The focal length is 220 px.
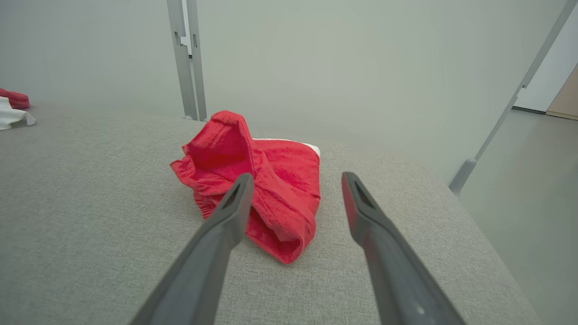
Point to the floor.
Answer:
(519, 203)

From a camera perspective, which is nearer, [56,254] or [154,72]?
[56,254]

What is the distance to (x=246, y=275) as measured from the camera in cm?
20.8

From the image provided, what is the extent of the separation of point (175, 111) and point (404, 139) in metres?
0.81

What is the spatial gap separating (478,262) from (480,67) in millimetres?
617

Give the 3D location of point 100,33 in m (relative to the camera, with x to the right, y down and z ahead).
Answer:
(-0.584, -0.398, 0.662)

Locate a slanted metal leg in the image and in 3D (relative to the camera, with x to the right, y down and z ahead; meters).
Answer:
[496,126], at (0.669, -0.113, 0.691)

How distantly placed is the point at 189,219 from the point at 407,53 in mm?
685

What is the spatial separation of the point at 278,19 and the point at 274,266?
62.9 cm

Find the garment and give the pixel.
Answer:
[257,189]

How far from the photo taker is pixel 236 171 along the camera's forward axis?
0.781 feet

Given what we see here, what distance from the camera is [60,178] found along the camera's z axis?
276 mm

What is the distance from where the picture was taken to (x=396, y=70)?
2.113 feet

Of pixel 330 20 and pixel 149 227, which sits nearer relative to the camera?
pixel 149 227

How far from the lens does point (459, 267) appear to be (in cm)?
24.3

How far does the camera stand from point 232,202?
0.09 m

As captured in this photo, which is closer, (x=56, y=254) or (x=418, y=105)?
(x=56, y=254)

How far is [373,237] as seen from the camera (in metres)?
0.07

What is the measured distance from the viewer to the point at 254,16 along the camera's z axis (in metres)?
0.61

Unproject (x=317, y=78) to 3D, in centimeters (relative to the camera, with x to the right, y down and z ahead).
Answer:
(8.9, -25.4, 67.9)
